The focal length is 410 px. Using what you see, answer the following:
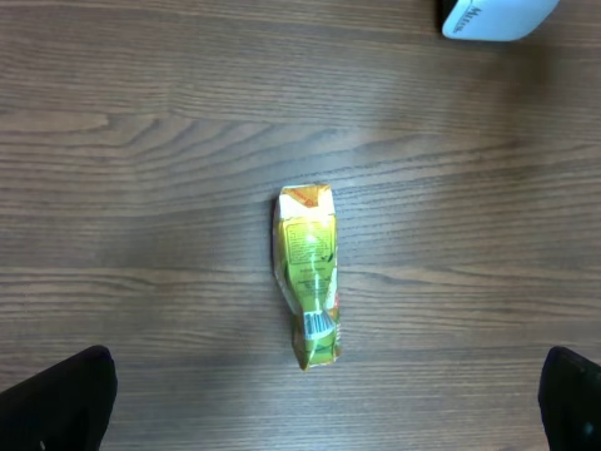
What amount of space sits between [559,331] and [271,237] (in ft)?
0.934

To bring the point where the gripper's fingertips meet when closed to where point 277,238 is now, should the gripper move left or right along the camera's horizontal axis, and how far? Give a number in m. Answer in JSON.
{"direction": "left", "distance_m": 0.021}

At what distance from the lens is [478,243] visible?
364 mm

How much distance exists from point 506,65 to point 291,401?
36.5 cm

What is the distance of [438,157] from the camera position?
364 mm

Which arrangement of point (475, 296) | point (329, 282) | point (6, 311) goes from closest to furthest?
point (329, 282)
point (6, 311)
point (475, 296)

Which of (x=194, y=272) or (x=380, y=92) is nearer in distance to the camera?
(x=194, y=272)

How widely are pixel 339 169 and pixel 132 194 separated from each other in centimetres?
17.2

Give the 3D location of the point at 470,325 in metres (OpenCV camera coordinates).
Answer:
(0.154, 0.090, 0.359)

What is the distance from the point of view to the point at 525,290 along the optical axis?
1.202 feet

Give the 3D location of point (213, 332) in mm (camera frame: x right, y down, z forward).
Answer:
(-70, 87, 334)

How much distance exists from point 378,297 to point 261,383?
0.400 feet

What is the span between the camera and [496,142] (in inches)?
14.63

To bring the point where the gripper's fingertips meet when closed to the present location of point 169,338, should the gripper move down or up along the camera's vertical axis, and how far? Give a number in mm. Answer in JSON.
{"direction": "down", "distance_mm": 56}

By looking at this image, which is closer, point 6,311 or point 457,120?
point 6,311

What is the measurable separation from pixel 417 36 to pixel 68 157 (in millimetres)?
317

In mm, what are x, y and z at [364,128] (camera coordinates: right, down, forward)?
(57, -86, 358)

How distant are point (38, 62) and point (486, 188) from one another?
393 millimetres

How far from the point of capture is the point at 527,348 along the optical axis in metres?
0.364

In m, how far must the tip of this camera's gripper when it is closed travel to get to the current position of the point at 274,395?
0.265

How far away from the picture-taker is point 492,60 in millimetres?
376

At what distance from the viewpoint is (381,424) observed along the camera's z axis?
1.131 ft

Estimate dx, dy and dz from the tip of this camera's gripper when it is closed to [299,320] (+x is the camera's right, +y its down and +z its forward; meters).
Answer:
(-0.005, 0.034, 0.197)

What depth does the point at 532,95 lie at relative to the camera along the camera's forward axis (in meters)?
0.379

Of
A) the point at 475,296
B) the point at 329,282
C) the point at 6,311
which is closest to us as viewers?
the point at 329,282

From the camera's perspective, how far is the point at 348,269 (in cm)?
34.9

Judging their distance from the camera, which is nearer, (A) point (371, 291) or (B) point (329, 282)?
(B) point (329, 282)
